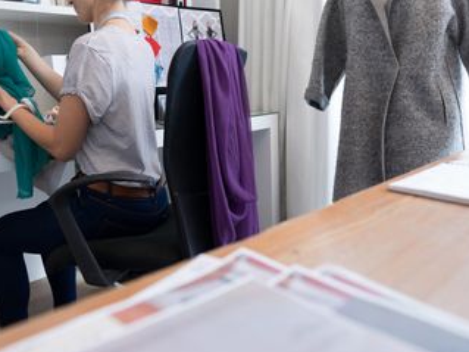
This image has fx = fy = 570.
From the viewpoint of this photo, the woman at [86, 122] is 5.6 feet away.
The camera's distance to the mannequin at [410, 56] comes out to 6.1 feet.
